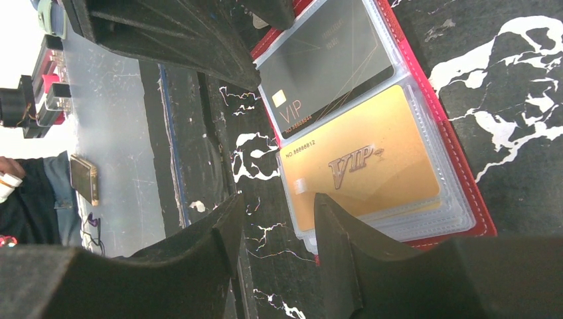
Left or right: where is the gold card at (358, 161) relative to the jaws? right
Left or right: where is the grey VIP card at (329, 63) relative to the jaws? right
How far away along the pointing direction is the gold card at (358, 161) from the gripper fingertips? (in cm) 1.3
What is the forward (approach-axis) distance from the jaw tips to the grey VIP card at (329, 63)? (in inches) 2.5
